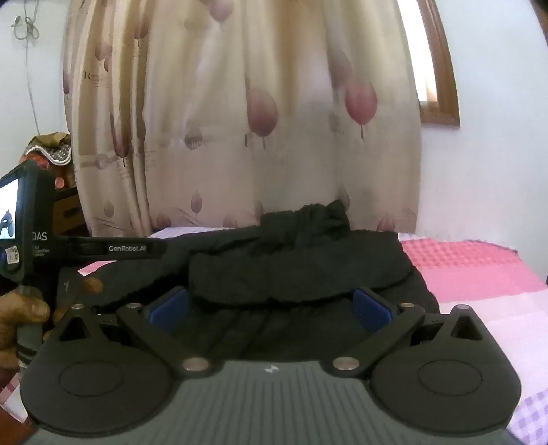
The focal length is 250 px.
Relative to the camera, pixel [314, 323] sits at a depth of 35.8 cm.
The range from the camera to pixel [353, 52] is 53.0 cm.
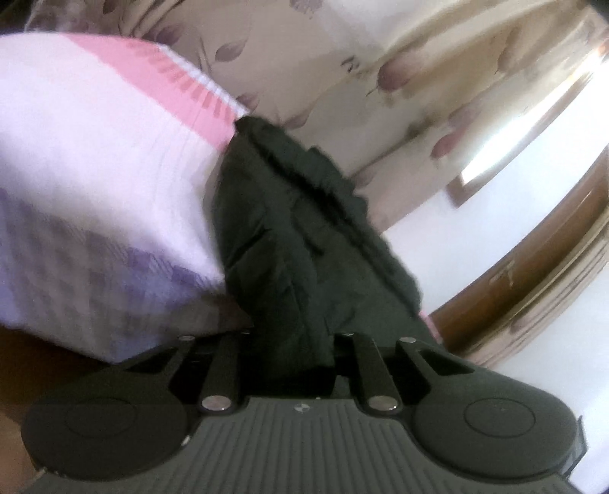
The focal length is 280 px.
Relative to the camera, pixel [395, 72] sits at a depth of 57.4 cm.
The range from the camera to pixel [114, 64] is 22.5 cm.
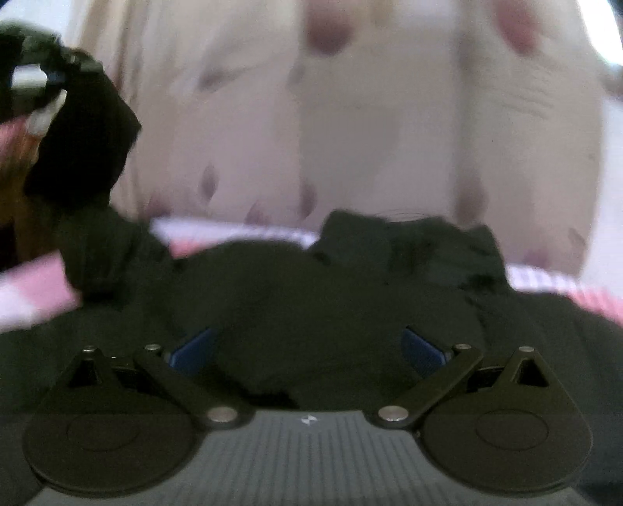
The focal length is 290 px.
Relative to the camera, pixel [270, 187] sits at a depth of 44.0 cm.
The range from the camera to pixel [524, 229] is 32.4 cm.
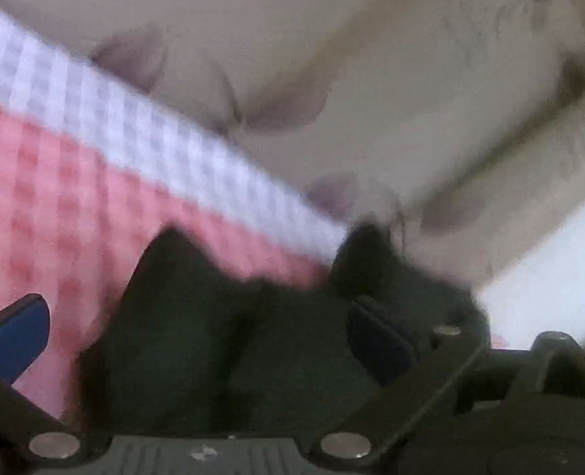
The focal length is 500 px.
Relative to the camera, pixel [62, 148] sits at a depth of 25.5 cm.
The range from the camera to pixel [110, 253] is 23.8 cm.
